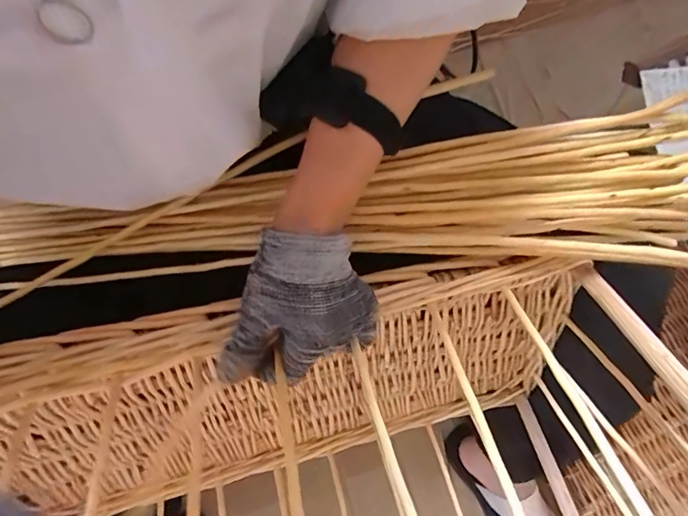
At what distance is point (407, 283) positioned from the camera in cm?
36.4

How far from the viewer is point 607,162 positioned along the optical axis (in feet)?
1.127

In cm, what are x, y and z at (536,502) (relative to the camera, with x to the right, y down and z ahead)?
(28.4, 36.0, 64.9)

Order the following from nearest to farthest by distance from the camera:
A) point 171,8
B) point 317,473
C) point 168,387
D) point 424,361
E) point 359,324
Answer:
point 171,8
point 359,324
point 168,387
point 424,361
point 317,473

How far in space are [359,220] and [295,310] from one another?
99 millimetres

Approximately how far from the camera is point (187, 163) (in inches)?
10.35

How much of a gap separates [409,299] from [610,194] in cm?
17.1

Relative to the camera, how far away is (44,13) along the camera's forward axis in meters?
0.191

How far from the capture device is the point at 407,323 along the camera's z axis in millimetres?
410

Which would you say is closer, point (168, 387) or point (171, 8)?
point (171, 8)

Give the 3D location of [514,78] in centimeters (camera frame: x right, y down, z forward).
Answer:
(32.5, -34.0, 83.8)

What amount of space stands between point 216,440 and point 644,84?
0.617m

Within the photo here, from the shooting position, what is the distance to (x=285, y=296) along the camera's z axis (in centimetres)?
28.3

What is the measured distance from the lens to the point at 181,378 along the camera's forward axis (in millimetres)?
390

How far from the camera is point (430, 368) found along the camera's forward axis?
18.94 inches

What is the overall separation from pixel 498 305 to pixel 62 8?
381mm

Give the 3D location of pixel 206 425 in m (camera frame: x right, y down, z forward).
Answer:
(-0.139, 0.170, 0.457)

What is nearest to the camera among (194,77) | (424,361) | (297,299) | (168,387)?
(194,77)

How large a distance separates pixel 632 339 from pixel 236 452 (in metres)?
0.399

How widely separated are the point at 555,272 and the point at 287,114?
254 mm

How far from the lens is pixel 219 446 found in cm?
48.0

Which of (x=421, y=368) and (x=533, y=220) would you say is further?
(x=421, y=368)
